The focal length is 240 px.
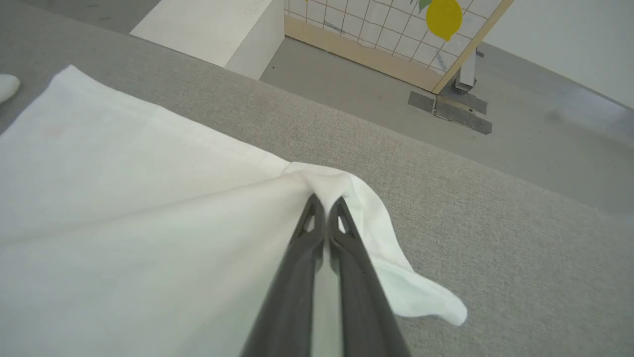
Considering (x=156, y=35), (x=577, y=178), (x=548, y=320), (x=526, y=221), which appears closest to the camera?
(x=548, y=320)

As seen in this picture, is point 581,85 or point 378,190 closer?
point 378,190

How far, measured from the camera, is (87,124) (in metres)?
0.172

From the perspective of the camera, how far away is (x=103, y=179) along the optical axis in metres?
0.159

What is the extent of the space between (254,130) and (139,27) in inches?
21.15

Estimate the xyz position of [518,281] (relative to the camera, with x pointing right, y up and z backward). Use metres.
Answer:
(0.149, -0.076, -0.173)

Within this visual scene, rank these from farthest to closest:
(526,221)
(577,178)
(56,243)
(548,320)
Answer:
(577,178), (526,221), (548,320), (56,243)

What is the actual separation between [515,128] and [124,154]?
900 mm

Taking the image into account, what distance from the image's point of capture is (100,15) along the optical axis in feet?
2.279

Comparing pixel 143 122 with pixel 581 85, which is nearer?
pixel 143 122

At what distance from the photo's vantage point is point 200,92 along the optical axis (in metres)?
0.201

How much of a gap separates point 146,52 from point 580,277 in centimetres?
41.0

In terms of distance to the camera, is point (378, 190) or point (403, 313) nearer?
point (403, 313)

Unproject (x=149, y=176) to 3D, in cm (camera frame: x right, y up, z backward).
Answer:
(-11.5, 0.1, -16.4)

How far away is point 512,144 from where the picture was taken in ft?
2.208

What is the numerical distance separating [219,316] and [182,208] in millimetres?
69

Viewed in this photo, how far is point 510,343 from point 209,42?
2.073 feet

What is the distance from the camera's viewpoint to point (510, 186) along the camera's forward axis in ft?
0.688

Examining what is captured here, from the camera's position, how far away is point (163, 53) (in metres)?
0.212

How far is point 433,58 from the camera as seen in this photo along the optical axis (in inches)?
23.95

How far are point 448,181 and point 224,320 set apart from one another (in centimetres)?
19.0

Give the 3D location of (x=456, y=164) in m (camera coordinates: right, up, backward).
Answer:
(0.122, 0.011, -0.210)

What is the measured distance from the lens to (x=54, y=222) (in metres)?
0.145
